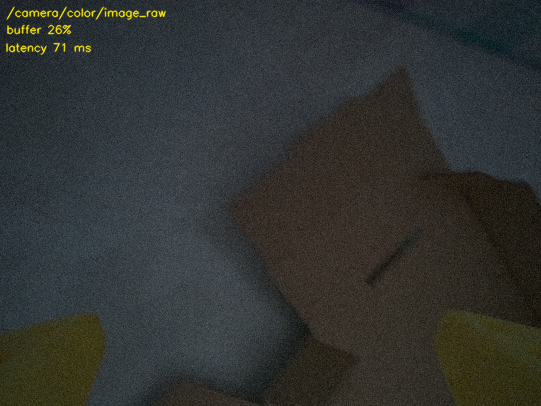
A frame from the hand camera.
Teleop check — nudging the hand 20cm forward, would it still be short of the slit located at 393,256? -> no
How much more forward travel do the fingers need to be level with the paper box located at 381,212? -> The fingertips would draw even with the paper box located at 381,212 after a forward move of 13.5cm.
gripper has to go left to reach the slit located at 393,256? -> no
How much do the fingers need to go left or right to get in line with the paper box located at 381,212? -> Laterally, the paper box located at 381,212 lies away from the gripper tips by 7.9cm to the right.
